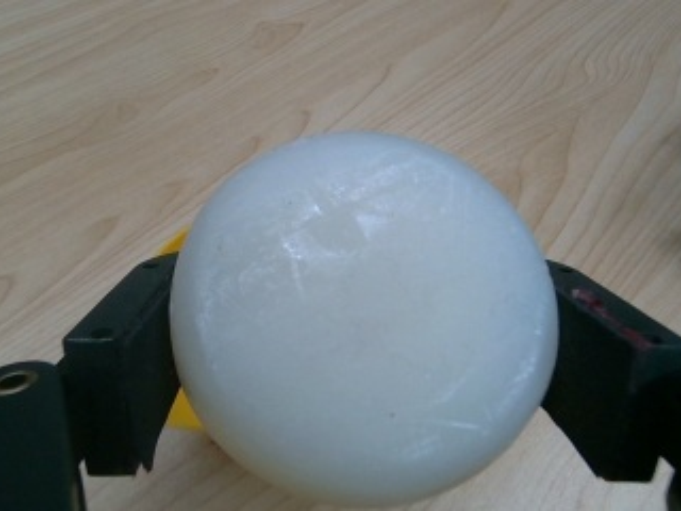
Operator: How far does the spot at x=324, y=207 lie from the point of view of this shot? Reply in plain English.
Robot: 7 cm or so.
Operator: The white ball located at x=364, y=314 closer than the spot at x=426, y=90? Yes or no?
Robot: yes
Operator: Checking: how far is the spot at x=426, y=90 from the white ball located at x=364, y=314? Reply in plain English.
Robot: It's about 23 cm.
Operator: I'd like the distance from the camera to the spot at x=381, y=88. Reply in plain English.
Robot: It's roughly 27 cm from the lens.
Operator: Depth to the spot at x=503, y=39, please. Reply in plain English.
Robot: 31 cm, roughly.
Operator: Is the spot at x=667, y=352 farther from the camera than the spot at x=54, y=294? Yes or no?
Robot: no
